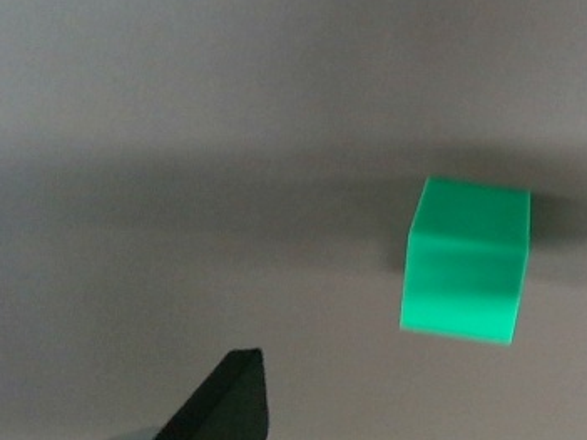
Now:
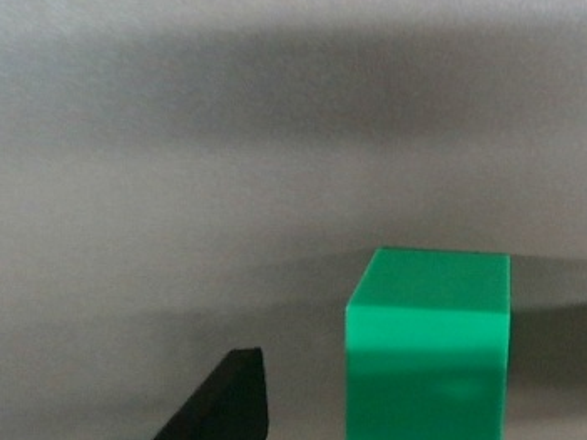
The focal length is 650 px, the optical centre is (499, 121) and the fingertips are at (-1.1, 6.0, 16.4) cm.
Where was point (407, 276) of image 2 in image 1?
[451, 212]
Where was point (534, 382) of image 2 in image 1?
[544, 253]
